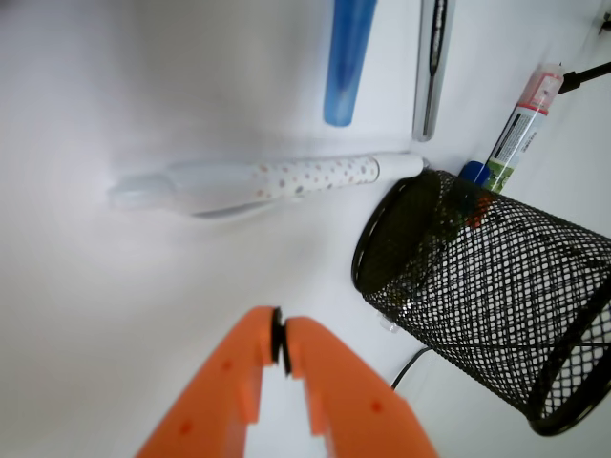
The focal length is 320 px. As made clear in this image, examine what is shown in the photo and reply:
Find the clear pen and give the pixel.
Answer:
[268, 182]

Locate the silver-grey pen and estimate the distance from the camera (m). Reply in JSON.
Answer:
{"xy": [431, 67], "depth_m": 0.135}

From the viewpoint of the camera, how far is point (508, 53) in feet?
0.627

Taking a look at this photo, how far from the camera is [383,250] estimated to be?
0.174m

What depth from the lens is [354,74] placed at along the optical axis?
99mm

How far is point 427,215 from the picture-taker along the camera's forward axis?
177 mm

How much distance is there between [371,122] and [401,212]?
6.1 cm

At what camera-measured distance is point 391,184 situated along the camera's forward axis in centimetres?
16.9

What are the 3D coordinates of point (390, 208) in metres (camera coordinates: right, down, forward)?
(0.039, -0.014, 0.170)

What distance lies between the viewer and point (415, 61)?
0.126 m

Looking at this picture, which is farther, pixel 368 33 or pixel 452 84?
pixel 452 84

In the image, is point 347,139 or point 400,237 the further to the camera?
point 400,237

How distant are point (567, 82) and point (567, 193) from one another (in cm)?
23.6

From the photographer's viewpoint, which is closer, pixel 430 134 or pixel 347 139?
pixel 347 139

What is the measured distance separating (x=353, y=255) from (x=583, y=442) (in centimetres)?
76.3

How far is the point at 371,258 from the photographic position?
175 millimetres

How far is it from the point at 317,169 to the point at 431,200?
0.089 m

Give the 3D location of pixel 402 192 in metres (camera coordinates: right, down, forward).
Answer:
(0.046, -0.023, 0.173)

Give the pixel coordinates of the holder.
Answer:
(477, 287)

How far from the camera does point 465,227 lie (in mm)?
172

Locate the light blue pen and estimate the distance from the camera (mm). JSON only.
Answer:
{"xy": [346, 57], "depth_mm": 95}
